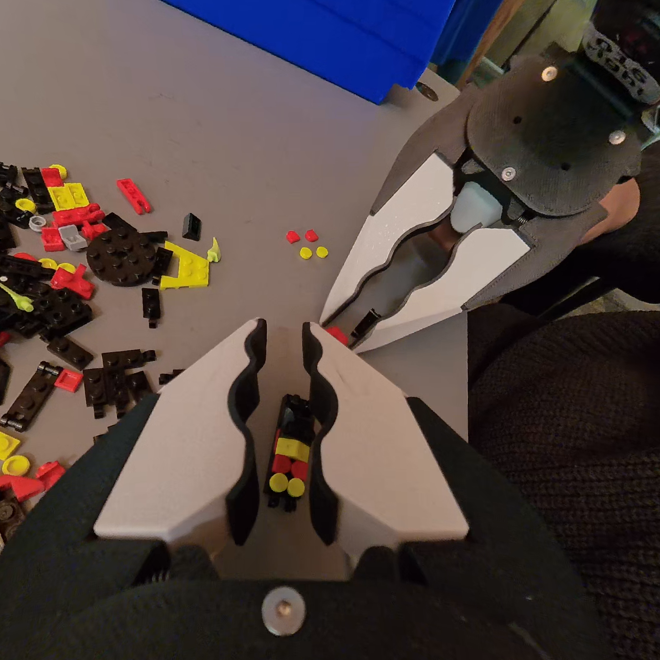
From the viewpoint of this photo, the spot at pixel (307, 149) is 31 centimeters away.
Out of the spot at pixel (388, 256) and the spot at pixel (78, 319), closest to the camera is the spot at pixel (78, 319).
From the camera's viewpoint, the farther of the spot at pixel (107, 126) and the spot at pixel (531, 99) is the spot at pixel (107, 126).
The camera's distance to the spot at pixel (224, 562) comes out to 13 centimeters.
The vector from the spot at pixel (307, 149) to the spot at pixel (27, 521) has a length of 32 centimeters.
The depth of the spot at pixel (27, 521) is 6 centimeters.
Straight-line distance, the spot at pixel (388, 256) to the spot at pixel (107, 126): 19 centimeters.
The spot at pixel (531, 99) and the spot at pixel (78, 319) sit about 22 centimeters from each other.
